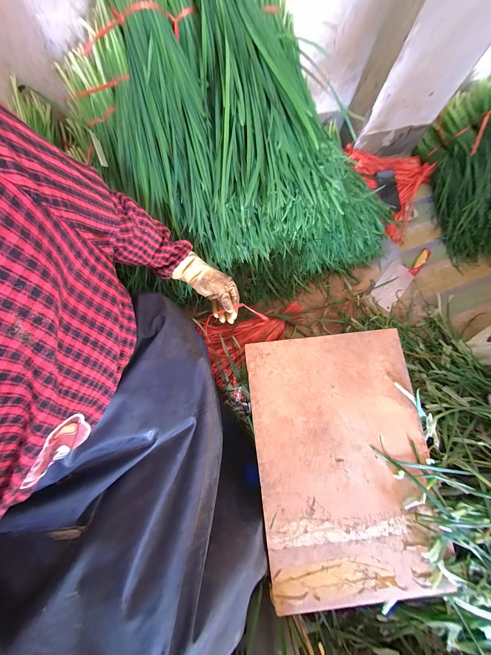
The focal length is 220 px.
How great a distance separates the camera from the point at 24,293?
155 mm

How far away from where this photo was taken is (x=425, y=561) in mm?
404

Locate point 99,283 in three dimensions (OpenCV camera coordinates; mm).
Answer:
(-149, -44, 225)

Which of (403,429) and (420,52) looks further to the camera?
(420,52)

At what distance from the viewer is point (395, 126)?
0.80m

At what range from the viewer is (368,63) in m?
0.67

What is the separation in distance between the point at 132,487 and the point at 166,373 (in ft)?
0.50

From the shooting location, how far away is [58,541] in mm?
295

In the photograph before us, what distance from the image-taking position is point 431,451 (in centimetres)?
45.2

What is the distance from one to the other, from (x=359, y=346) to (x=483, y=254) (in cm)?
80.1

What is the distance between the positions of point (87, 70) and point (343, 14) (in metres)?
0.68

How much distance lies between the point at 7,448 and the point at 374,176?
114.8 cm

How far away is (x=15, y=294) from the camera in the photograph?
0.15 meters

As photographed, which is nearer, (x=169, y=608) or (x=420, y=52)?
(x=169, y=608)

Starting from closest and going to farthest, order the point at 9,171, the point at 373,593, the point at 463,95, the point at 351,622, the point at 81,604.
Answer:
1. the point at 9,171
2. the point at 81,604
3. the point at 373,593
4. the point at 351,622
5. the point at 463,95

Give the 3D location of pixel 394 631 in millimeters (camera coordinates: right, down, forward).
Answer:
(333, 677, 492)

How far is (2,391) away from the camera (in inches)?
6.31

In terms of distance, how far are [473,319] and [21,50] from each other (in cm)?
151.0

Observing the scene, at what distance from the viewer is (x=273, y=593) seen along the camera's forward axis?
39.7cm

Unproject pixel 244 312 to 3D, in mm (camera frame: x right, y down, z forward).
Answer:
(-5, -53, 771)

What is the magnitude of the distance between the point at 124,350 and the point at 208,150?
0.45 m

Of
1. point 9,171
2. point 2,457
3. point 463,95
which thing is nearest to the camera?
point 9,171
